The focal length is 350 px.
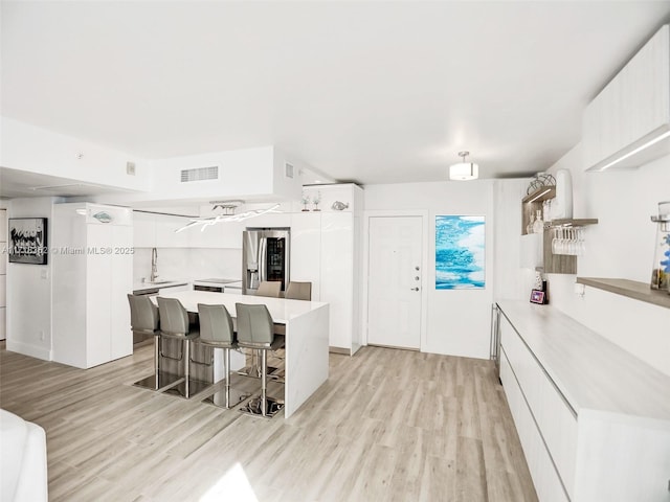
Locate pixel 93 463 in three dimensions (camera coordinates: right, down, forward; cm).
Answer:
(-175, 155, 253)

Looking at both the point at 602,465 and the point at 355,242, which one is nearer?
the point at 602,465

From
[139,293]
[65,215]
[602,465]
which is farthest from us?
[139,293]

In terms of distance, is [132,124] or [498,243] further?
[498,243]

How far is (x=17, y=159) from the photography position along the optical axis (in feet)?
9.25

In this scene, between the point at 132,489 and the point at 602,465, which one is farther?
the point at 132,489

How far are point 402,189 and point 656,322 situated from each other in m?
3.75

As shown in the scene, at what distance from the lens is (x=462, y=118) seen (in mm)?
2646

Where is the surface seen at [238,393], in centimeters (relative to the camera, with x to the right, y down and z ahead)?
(-105, 154, 375)

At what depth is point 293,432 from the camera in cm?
299

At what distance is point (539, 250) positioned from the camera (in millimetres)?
3824

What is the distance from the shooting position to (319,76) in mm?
2014

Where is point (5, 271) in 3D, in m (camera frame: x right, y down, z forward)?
(-5.26, 0.33, 5.55)

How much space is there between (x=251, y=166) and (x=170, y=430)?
2524 millimetres

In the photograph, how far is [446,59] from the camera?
1807mm

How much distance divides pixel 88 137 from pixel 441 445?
162 inches

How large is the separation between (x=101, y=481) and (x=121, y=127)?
8.73 ft

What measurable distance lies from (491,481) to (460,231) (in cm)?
335

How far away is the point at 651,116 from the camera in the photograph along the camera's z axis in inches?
58.5

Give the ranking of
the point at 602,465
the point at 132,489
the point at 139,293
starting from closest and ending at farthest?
the point at 602,465, the point at 132,489, the point at 139,293

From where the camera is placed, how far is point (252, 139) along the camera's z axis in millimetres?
3227

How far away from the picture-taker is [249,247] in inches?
222

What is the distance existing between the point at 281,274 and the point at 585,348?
402 centimetres
